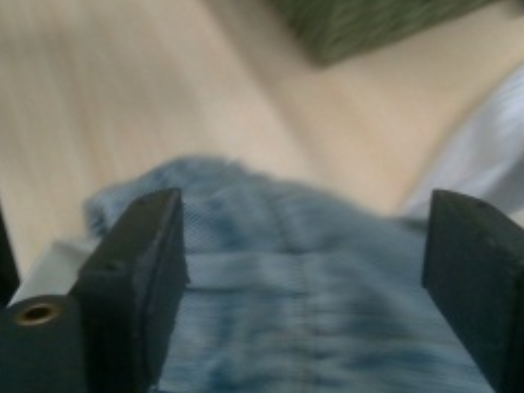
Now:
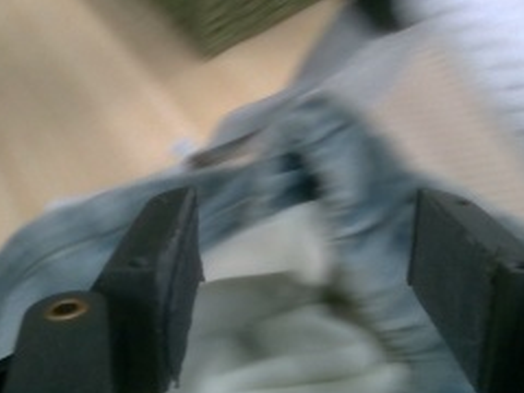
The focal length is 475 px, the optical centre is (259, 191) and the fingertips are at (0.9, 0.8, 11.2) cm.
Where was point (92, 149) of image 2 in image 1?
[181, 141]
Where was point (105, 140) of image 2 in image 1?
[197, 134]
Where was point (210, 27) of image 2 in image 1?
[332, 36]
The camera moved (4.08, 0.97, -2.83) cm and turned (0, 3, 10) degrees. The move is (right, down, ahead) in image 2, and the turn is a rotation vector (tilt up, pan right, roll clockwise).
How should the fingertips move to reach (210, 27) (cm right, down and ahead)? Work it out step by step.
In image 1: (332, 36)
Lens distortion: small
With the camera's turn undone = (332, 36) rotated by (0, -3, -10) degrees = (279, 29)
Parallax in x = 279 - 210 = 69 px
Pixels from centre = 279 - 259 = 20 px
Depth = (focal length * move right - pixels from centre * move ahead) / parallax = (475 * 4.08 - 20 * (-2.83)) / 69 = (1938 - (-56.6)) / 69 = 1994.6 / 69 = 28.9 cm
Right of the camera = (x - centre x) * depth / focal length = (210 - 259) * 28.9 / 475 = -3.0 cm
Down from the camera = (y - centre y) * depth / focal length = (27 - 191) * 28.9 / 475 = -10.0 cm
Offset = (right, down, depth) - fingertips = (-3.0, -10.0, 28.9) - (0.9, 0.8, 11.2) = (-3.9, -10.8, 17.7) cm
Would closing now pinch that exact spot? no
